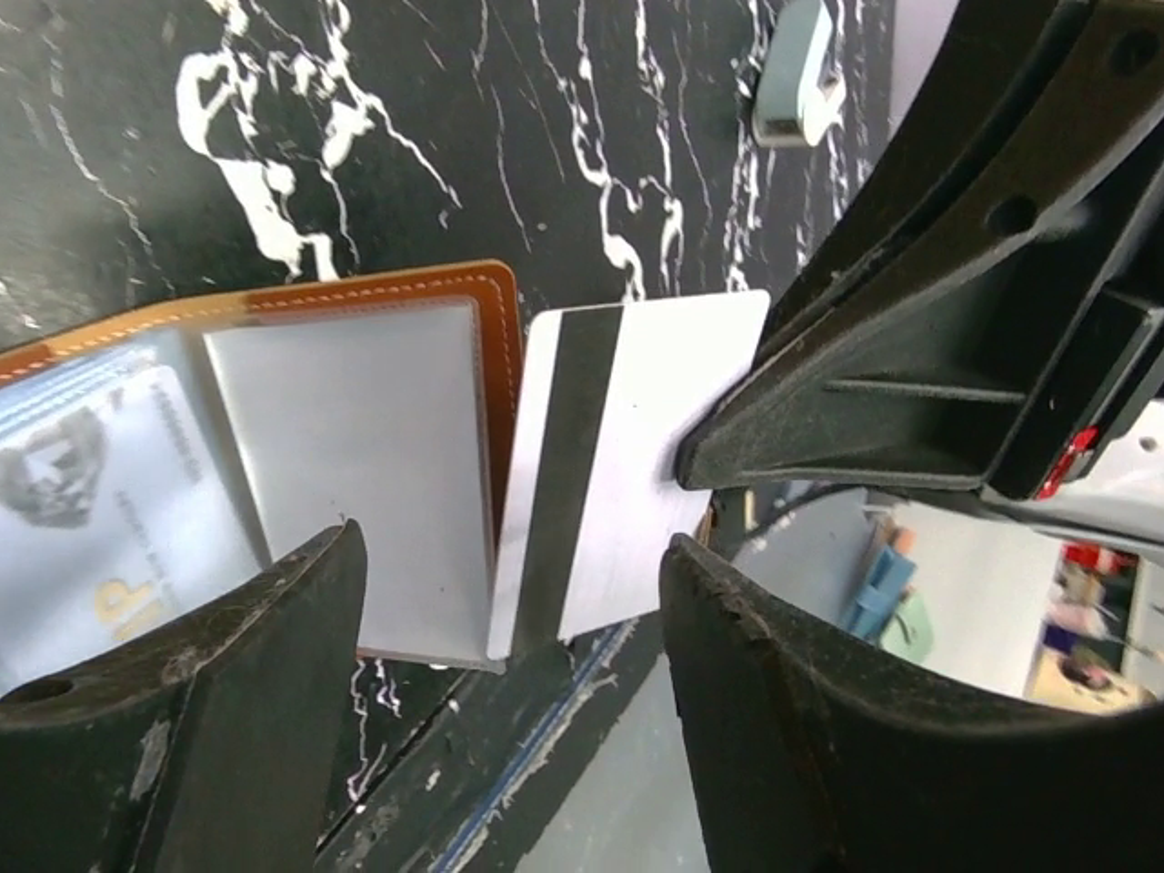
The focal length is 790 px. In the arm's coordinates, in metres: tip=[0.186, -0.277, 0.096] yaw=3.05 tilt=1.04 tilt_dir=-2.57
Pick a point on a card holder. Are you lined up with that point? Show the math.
Card holder: pixel (170, 431)
Spot straight below the gripper: (313, 475)
Error right in the image ≈ -0.023 m
Error up in the image ≈ 0.013 m
Image right, in the arm's axes = (cos(yaw), sin(yaw)) = (cos(3.05), sin(3.05)) = (-0.996, 0.091)
Image up, in the arm's axes = (-sin(yaw), cos(yaw)) = (-0.091, -0.996)
Move = error right · image right + error up · image up = -0.023 · (-0.996, 0.091) + 0.013 · (-0.091, -0.996) = (0.022, -0.015) m
New position = tip + move = (0.186, -0.277) + (0.022, -0.015) = (0.208, -0.292) m
Distance to move = √(0.022² + (-0.015)²) = 0.027 m
Lined up (within 0.02 m)? 0.027 ≥ 0.02, so no
